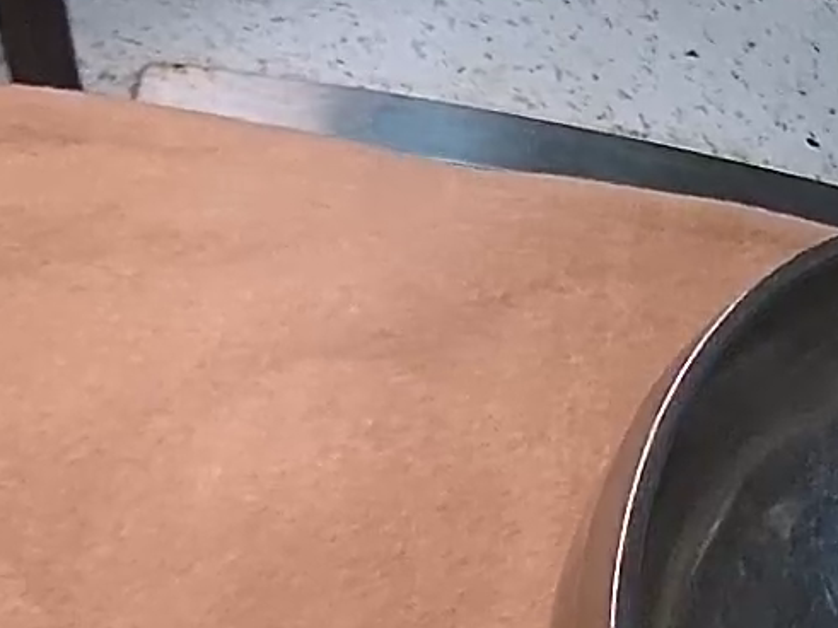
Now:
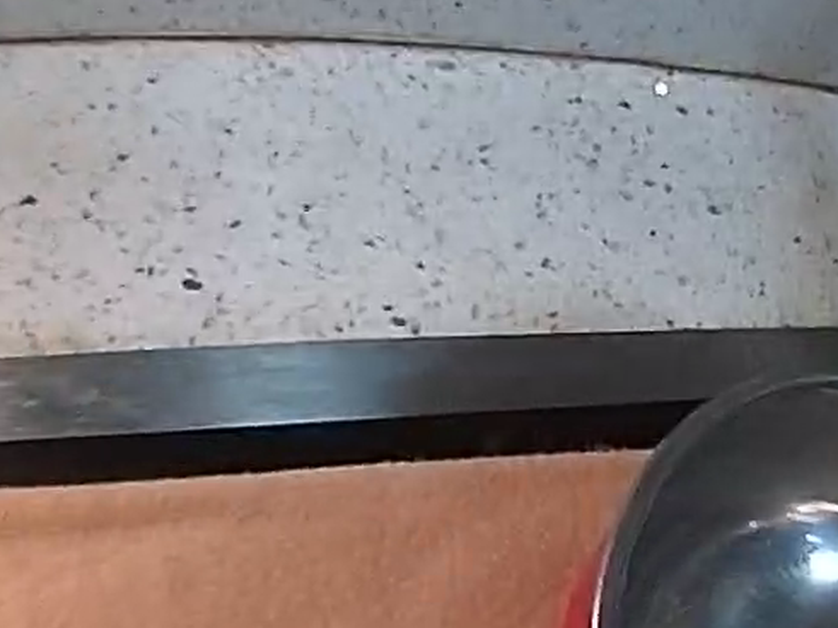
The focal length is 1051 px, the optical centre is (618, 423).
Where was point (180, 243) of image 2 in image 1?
[801, 113]
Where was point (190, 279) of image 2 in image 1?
[811, 139]
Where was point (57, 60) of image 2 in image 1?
out of view
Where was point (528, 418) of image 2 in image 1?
out of view
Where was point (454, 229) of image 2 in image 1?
out of view
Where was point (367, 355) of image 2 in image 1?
out of view
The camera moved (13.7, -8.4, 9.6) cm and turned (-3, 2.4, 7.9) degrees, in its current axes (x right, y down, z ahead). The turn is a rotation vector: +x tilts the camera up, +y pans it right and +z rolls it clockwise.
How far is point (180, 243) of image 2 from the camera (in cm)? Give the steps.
Same point in image 1: (801, 113)
Lens distortion: too large to triangulate
Estimated depth: about 23.8 cm
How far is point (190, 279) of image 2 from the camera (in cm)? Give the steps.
Same point in image 1: (811, 139)
Lens distortion: too large to triangulate
Estimated depth: about 23.6 cm
